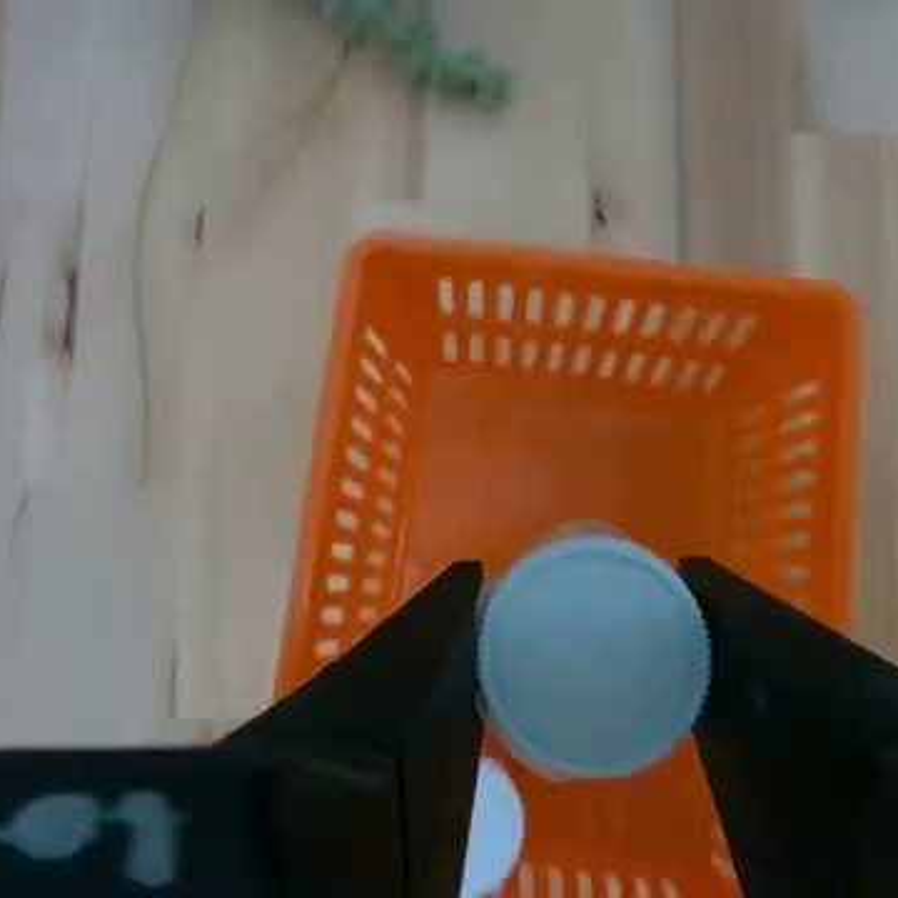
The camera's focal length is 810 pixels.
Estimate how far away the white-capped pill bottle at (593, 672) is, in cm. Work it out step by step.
Real size ≈ 2.7 cm
Endpoints: (593, 532), (593, 777)
Size in pixels = 777 - 532 = 245 px
Depth = focal length * real size / size in pixels = 810 * 2.7 / 245 = 8.9 cm
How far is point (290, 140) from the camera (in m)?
0.242
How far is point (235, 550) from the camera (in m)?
0.220
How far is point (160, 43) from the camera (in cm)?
24.8
